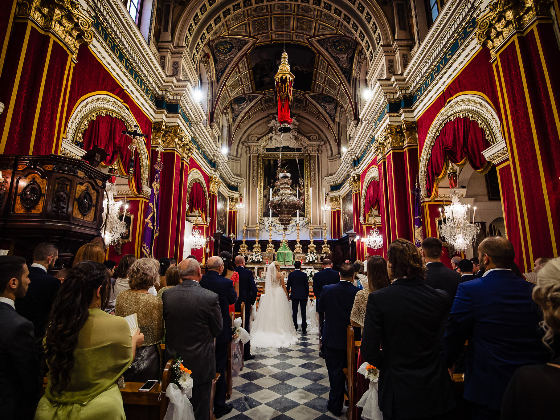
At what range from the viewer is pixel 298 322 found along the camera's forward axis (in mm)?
8688

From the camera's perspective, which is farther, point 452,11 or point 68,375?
point 452,11

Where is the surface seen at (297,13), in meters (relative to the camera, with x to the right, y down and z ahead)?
(0.63, -7.09, 11.16)

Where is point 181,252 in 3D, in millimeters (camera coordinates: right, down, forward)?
(-2744, 1184, 8616)

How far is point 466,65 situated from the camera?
18.6ft

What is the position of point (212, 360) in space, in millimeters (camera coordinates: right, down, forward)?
(-567, 1257, 2588)

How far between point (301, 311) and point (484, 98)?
5353mm

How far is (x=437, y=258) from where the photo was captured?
262 centimetres

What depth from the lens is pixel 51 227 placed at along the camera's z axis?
334 centimetres

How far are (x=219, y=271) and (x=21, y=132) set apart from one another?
2924mm

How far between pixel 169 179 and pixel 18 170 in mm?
4827

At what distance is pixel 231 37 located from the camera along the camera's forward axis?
38.3ft

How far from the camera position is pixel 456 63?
233 inches

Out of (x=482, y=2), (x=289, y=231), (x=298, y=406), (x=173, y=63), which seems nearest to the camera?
(x=298, y=406)

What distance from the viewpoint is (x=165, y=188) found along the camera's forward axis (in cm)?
830

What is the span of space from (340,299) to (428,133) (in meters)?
5.35

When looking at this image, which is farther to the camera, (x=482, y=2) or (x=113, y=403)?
(x=482, y=2)

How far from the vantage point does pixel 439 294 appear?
1813mm

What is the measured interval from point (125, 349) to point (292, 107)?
57.5 ft

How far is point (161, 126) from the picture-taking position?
808 centimetres

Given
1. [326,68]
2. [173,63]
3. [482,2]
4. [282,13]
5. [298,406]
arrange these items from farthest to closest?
[326,68], [282,13], [173,63], [482,2], [298,406]

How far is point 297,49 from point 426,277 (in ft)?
42.1
